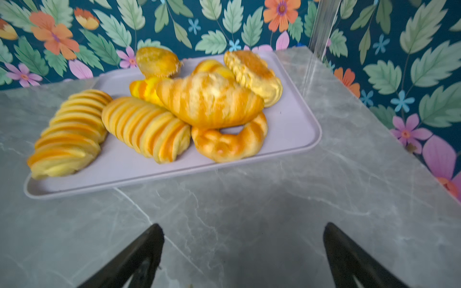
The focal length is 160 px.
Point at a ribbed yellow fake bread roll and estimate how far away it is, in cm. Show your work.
Position in the image: (143, 125)
Edges: (132, 147), (160, 107)
Size in pixels = sqrt((160 - 132)^2 + (147 - 107)^2) = 49 px
Real size: about 6.1 cm
Distance from the camera = focal length * real size / size in pixels = 160 * 6.1 / 49 = 19.9 cm
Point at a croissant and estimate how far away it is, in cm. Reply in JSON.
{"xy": [207, 100], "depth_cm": 18.7}
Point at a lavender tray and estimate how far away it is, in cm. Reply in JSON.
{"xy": [119, 168], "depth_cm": 21.3}
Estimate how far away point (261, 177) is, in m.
0.198
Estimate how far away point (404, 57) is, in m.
0.251
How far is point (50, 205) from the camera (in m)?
0.189
